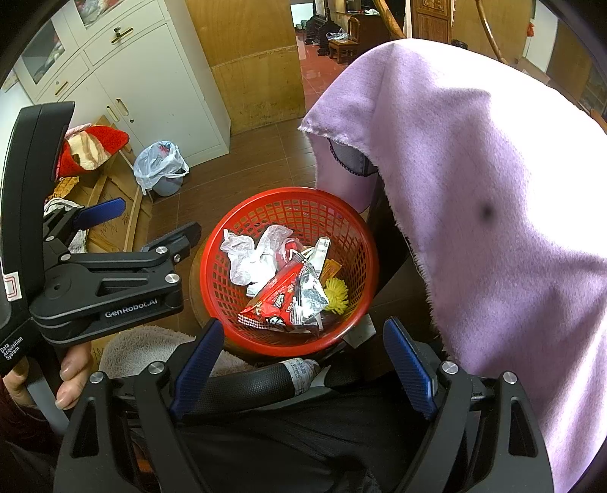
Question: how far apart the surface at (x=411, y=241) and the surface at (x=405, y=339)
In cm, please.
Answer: 6.3 cm

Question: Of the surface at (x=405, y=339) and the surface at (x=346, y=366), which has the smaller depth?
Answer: The surface at (x=405, y=339)

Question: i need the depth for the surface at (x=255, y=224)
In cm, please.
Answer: 32.3 cm

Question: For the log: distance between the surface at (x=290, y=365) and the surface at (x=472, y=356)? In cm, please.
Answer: 15.4 cm

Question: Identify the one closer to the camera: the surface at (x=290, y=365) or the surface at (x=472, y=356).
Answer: The surface at (x=472, y=356)

